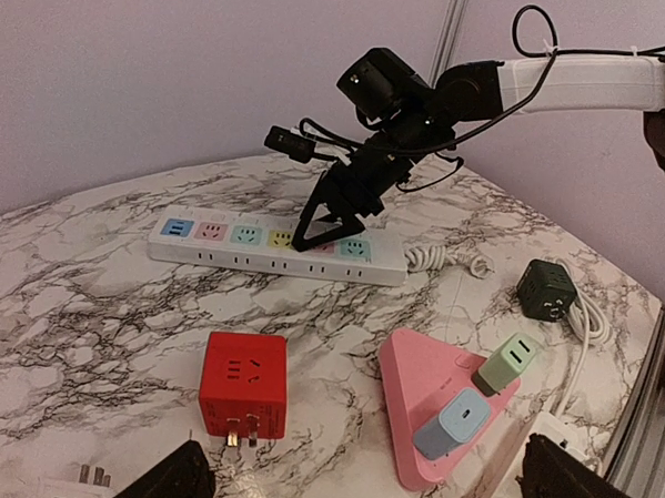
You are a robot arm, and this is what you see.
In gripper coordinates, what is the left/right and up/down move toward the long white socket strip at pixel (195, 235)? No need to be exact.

left: 0.19 metres, down: 0.04 metres

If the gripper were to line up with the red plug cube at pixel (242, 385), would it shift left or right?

left

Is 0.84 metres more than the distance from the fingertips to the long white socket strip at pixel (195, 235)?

yes

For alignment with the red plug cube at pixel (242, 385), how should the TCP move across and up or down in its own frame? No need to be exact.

left: 0.08 metres, down: 0.08 metres

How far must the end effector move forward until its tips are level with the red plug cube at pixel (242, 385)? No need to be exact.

0.12 metres

